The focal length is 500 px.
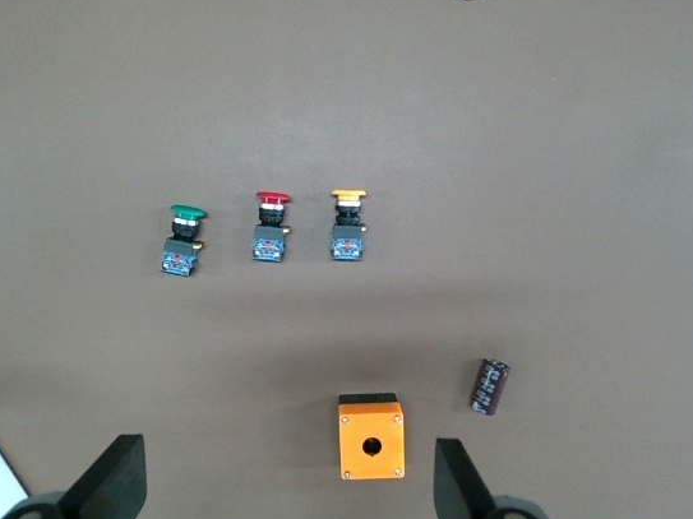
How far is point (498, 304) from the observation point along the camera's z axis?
0.605 metres

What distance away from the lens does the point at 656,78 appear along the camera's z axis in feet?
1.911

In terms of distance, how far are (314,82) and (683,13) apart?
1.391ft

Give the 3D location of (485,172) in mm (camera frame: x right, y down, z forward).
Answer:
(163, -102, 588)

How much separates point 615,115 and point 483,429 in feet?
1.338

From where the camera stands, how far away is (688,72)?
0.583m

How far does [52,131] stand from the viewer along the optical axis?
1.858ft

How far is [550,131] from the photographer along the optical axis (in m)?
0.585

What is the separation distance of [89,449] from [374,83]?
1.879 feet

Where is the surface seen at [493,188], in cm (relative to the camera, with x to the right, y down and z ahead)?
(17.2, -8.4, 59.0)

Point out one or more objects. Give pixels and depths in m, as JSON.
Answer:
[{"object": "button", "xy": [181, 240], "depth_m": 0.560}, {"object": "orange box", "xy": [372, 436], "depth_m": 0.553}, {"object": "small dark cylinder", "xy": [489, 384], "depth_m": 0.590}]

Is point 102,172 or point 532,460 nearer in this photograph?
point 102,172

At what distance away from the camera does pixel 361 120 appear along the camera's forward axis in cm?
57.7

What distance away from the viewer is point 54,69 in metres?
0.559

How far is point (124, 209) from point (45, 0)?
0.821 ft

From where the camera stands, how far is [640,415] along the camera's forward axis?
24.60 inches
